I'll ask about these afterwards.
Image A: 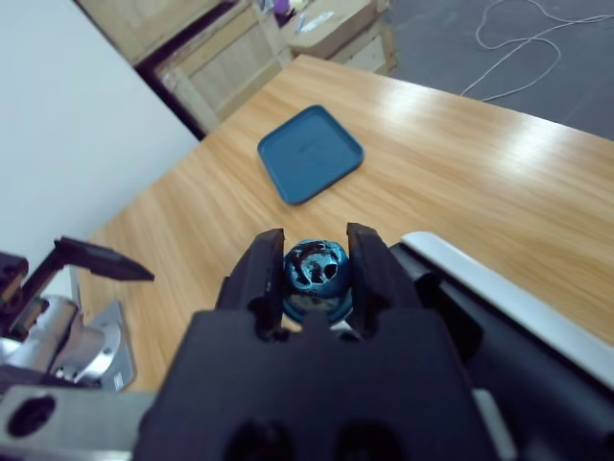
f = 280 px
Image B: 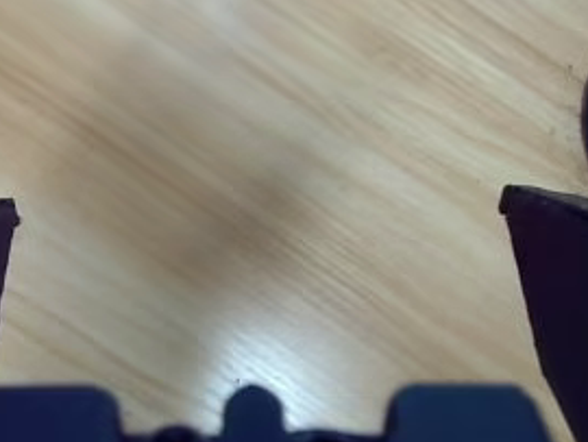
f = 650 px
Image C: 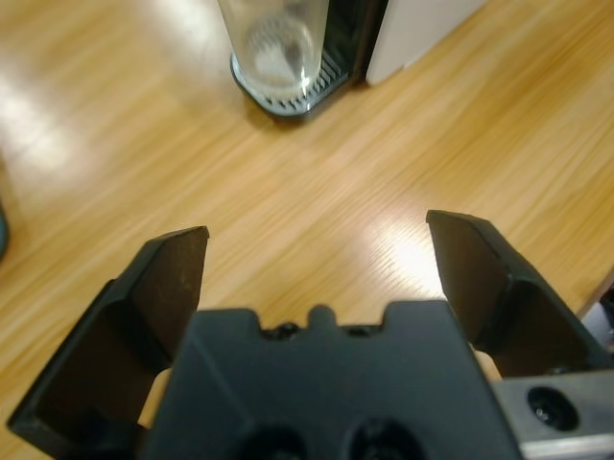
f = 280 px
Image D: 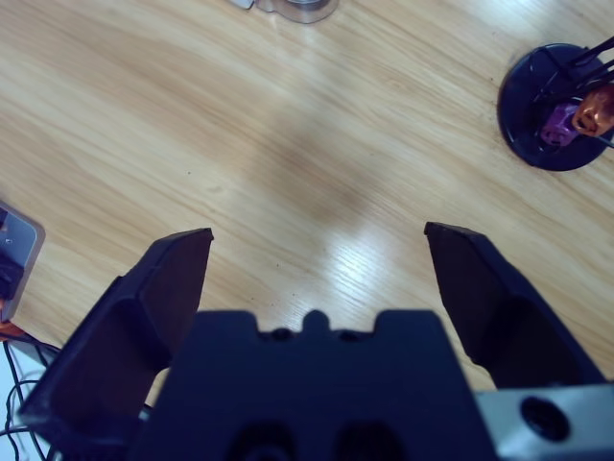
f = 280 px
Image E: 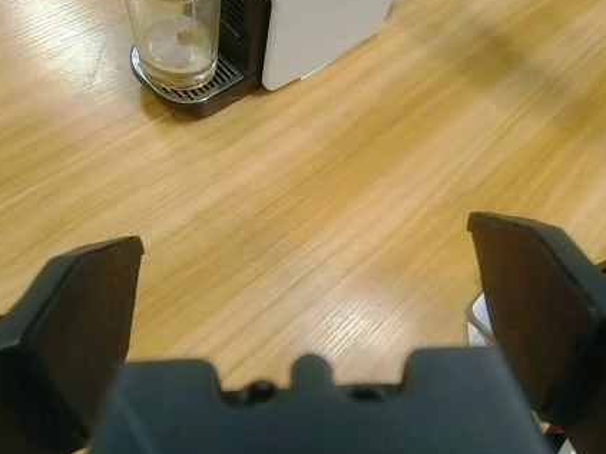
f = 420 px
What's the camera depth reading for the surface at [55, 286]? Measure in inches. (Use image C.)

about 8.7 in

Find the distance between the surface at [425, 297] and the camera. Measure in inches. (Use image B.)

about 11.6 in

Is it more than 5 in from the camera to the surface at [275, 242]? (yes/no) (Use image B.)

yes

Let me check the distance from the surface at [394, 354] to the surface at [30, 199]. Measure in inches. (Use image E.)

about 12.0 in

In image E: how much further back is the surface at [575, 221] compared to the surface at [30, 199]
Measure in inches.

about 4.4 in

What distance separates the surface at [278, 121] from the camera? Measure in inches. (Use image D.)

about 10.2 in

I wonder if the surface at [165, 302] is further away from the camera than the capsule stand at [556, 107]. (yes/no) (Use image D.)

no

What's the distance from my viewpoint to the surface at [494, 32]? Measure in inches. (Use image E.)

about 21.7 in

